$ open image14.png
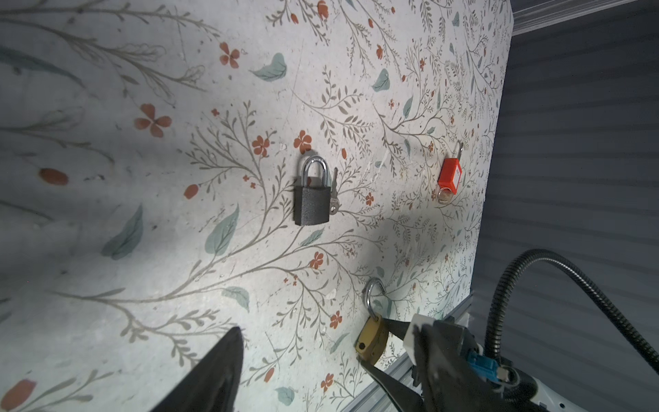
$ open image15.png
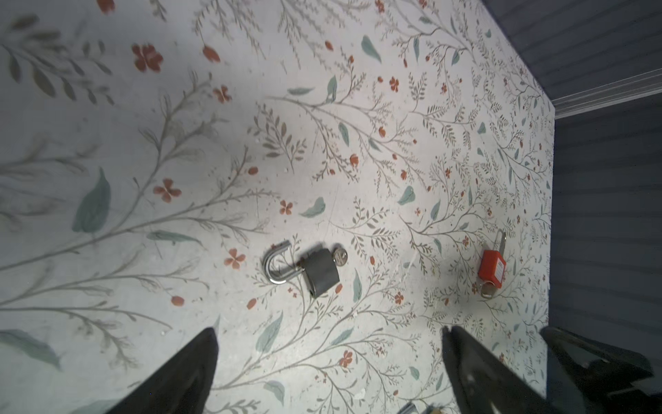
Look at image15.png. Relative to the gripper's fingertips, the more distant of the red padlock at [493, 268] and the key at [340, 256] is the red padlock.
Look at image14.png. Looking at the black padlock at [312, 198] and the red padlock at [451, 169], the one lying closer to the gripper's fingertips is the black padlock.
